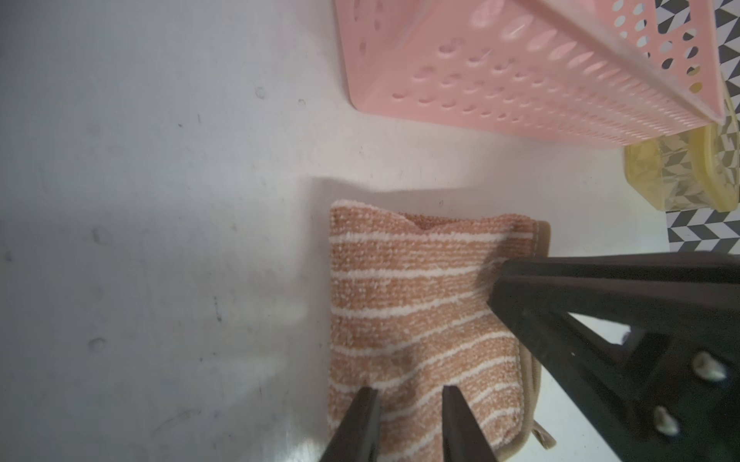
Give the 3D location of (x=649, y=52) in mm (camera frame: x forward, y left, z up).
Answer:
(264, -273, 180)

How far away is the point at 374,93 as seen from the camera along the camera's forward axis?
0.111 meters

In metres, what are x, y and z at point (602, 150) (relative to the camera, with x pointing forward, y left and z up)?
(0.303, -0.258, 0.098)

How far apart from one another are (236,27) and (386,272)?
109 mm

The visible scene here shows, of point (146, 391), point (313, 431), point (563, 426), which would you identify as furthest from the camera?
point (563, 426)

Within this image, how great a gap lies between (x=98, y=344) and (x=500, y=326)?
0.535 ft

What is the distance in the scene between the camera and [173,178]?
3.49 inches

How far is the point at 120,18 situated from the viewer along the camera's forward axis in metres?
0.084

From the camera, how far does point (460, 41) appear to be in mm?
84

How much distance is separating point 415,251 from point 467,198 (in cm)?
7.5

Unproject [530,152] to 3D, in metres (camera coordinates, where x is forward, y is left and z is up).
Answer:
(0.217, -0.125, 0.068)

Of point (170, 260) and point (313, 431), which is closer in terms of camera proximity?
point (170, 260)

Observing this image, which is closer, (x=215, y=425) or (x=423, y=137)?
(x=215, y=425)

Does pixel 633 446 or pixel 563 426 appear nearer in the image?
pixel 633 446

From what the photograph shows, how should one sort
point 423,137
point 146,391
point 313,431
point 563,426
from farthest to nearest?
point 563,426 → point 423,137 → point 313,431 → point 146,391

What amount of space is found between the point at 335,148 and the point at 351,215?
3.8 cm

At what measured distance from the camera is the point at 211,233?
93mm

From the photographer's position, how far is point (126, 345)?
80mm

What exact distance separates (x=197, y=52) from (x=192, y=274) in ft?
0.249

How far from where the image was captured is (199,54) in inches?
3.74

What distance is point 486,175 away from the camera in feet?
0.590

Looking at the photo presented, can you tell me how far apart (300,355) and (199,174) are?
75mm

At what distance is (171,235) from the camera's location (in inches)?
3.44
